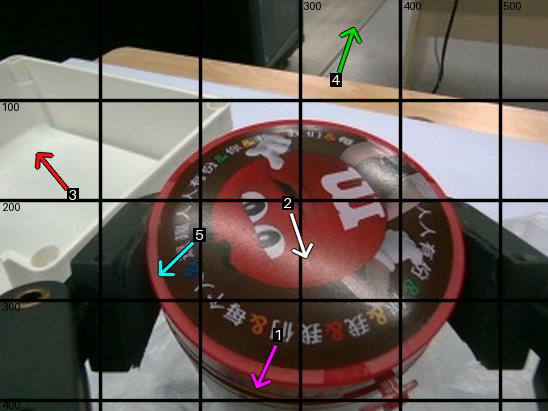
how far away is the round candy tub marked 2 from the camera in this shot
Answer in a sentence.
The z-distance from the camera to the round candy tub marked 2 is 73 mm.
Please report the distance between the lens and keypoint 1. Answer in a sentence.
The camera is separated from keypoint 1 by 62 mm.
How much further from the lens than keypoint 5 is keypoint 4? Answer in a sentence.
With keypoint 5 set to zero depth, keypoint 4 sits at 2229 mm.
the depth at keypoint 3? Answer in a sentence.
The camera sees keypoint 3 at a depth of 414 mm.
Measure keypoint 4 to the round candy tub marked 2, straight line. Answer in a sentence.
The segment joining keypoint 4 and the round candy tub marked 2 has a length of 2532 mm.
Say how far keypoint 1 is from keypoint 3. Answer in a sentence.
In the real scene, keypoint 1 and keypoint 3 are separated by 447 mm, point to point.
